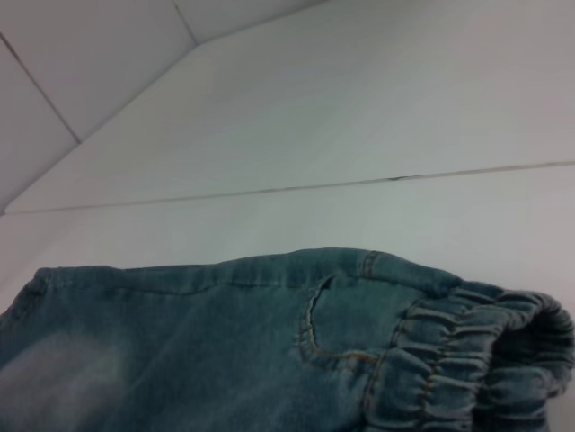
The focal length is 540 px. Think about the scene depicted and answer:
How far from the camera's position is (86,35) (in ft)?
3.19

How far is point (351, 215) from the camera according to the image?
436 millimetres

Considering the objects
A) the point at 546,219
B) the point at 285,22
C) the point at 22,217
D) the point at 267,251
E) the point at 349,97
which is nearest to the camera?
the point at 546,219

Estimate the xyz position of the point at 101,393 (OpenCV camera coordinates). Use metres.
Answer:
(-0.136, 0.126, 0.392)

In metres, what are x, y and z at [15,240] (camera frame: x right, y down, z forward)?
(-0.372, 0.032, 0.739)

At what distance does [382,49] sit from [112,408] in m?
0.53

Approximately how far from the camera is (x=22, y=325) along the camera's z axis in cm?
53.0

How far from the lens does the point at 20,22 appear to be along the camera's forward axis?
2.883 feet

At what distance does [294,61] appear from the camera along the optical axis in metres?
0.82

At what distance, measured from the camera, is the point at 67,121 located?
953 mm

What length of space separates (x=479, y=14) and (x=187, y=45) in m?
0.69

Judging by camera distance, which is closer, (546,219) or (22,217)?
(546,219)

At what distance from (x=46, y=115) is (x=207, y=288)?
63.7cm

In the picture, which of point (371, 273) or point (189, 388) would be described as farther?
point (189, 388)

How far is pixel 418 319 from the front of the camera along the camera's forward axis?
24.7 centimetres

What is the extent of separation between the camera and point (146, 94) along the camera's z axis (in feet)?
3.46

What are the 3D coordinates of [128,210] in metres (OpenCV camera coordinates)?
(-0.195, -0.008, 0.650)

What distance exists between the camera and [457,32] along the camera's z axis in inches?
24.91

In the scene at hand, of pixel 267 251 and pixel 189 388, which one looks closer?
pixel 189 388

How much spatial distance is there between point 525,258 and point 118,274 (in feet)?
1.16

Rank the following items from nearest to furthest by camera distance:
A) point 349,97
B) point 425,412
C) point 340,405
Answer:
1. point 425,412
2. point 340,405
3. point 349,97

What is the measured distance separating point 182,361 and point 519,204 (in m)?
0.25

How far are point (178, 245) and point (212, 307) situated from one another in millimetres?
130
